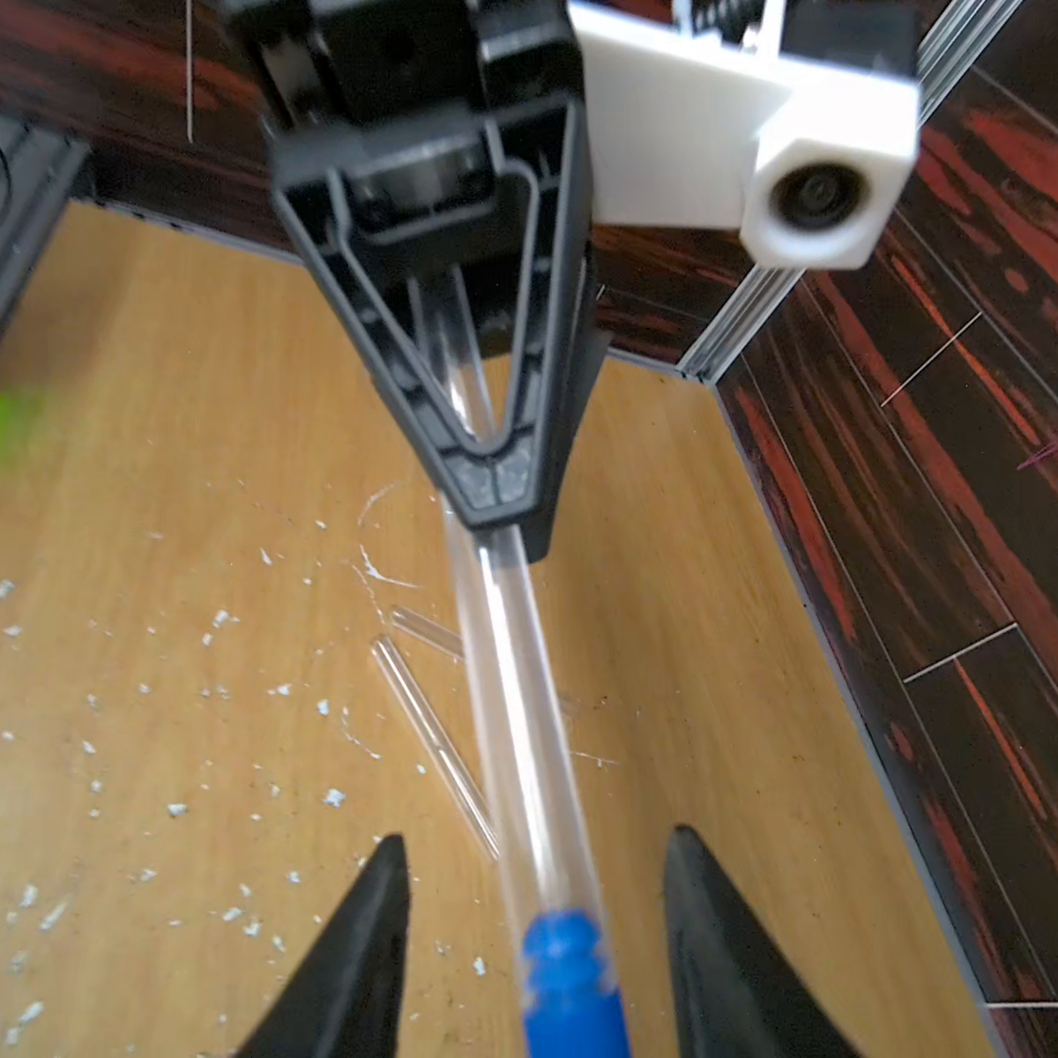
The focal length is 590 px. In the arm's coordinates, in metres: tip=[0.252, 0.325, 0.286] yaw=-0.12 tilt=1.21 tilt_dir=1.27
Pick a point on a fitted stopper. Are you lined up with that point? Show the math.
Fitted stopper: at (569, 970)
Going straight down, the gripper lands at: (526, 862)
Gap right in the image ~ 0.008 m
Gap up in the image ~ -0.013 m
Image right, in the arm's axes = (cos(yaw), sin(yaw)) = (cos(-0.12), sin(-0.12)) = (0.993, -0.120)
Image up, in the arm's axes = (-sin(yaw), cos(yaw)) = (0.120, 0.993)
Move = gap right * image right + gap up * image up = 0.008 * (0.993, -0.120) + (-0.013) * (0.120, 0.993) = (0.006, -0.014) m
New position = tip + move = (0.252, 0.325) + (0.006, -0.014) = (0.258, 0.311) m
Length of the move = sqrt(0.006**2 + (-0.014)**2) = 0.015 m
Lined up (within 0.02 m)? 0.015 < 0.02, so yes
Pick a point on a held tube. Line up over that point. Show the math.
Held tube: at (512, 696)
Going straight down, the gripper lands at: (526, 862)
Gap right in the image ~ -0.005 m
Gap up in the image ~ 0.024 m
Image right, in the arm's axes = (cos(yaw), sin(yaw)) = (cos(-0.12), sin(-0.12)) = (0.993, -0.120)
Image up, in the arm's axes = (-sin(yaw), cos(yaw)) = (0.120, 0.993)
Move = gap right * image right + gap up * image up = -0.005 * (0.993, -0.120) + 0.024 * (0.120, 0.993) = (-0.002, 0.024) m
New position = tip + move = (0.252, 0.325) + (-0.002, 0.024) = (0.250, 0.349) m
Length of the move = sqrt((-0.002)**2 + 0.024**2) = 0.024 m
Lined up before the move (within 0.02 m)? 0.024 >= 0.02, so no
